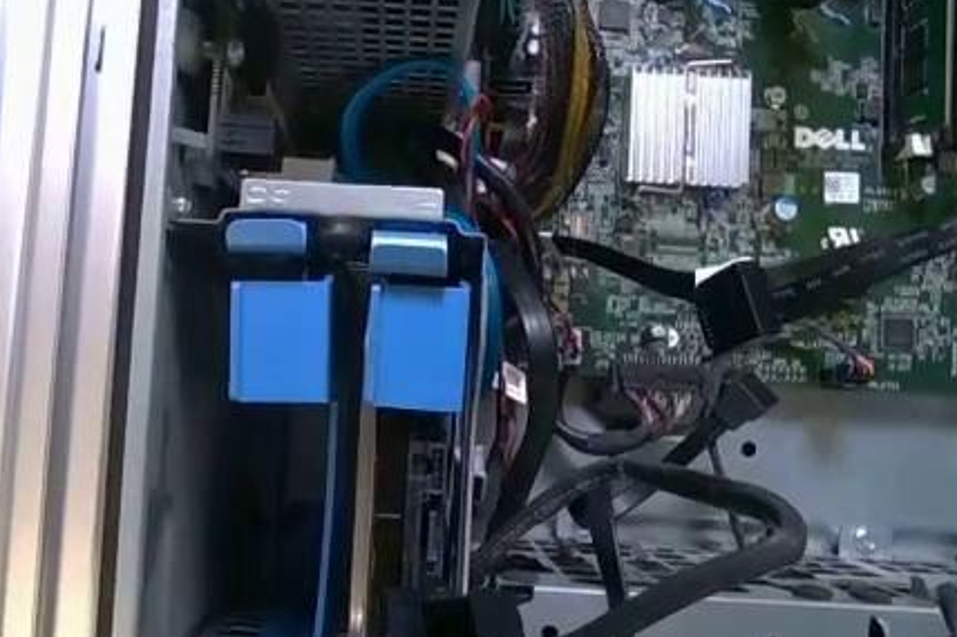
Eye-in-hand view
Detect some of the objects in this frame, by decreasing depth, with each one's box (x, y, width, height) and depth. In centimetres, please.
- black cable: [552, 235, 143, 67]; 31.9 cm
- silver heat sink: [626, 67, 128, 123]; 31.8 cm
- black cable: [557, 416, 100, 42]; 31.3 cm
- blue cable: [340, 58, 136, 125]; 25.5 cm
- black cable: [474, 156, 69, 130]; 24.6 cm
- blue cable: [447, 210, 56, 177]; 23.6 cm
- black cable: [483, 241, 78, 291]; 22.4 cm

